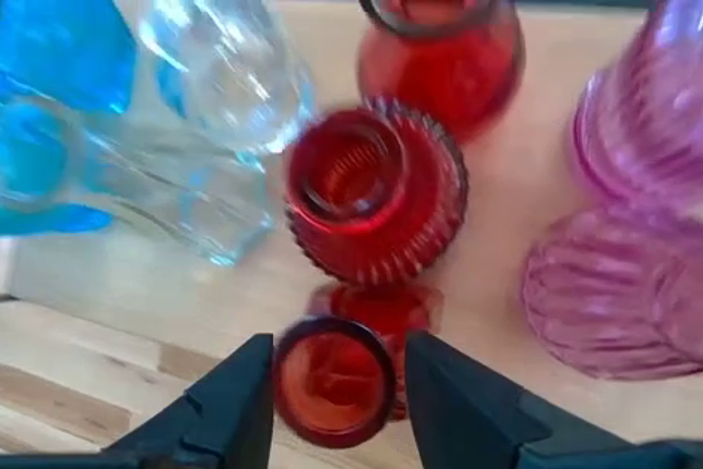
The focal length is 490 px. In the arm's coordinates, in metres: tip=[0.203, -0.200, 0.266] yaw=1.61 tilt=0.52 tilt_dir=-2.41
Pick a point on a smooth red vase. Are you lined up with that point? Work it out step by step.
Smooth red vase: pixel (339, 350)
Going straight down, the gripper lands at: (361, 340)
Offset right in the image ≈ -0.006 m
Offset up in the image ≈ -0.003 m
Image right, in the arm's axes = (cos(yaw), sin(yaw)) = (cos(1.61), sin(1.61)) = (-0.039, 0.999)
Image up, in the arm's axes = (-sin(yaw), cos(yaw)) = (-0.999, -0.039)
Move = offset right * image right + offset up * image up = -0.006 * (-0.039, 0.999) + (-0.003) * (-0.999, -0.039) = (0.003, -0.006) m
New position = tip + move = (0.203, -0.200) + (0.003, -0.006) = (0.206, -0.206) m
Length of the move = sqrt(0.003^2 + (-0.006)^2) = 0.007 m
Lined up (within 0.02 m)? 0.007 < 0.02, so yes
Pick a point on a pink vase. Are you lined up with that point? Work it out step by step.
Pink vase: pixel (632, 269)
Going straight down, the gripper lands at: (361, 340)
Offset right in the image ≈ 0.072 m
Offset up in the image ≈ 0.019 m
Image right, in the arm's axes = (cos(yaw), sin(yaw)) = (cos(1.61), sin(1.61)) = (-0.039, 0.999)
Image up, in the arm's axes = (-sin(yaw), cos(yaw)) = (-0.999, -0.039)
Move = offset right * image right + offset up * image up = 0.072 * (-0.039, 0.999) + 0.019 * (-0.999, -0.039) = (-0.022, 0.071) m
New position = tip + move = (0.203, -0.200) + (-0.022, 0.071) = (0.181, -0.129) m
Length of the move = sqrt((-0.022)^2 + 0.071^2) = 0.074 m
Lined up (within 0.02 m)? 0.074 >= 0.02, so no
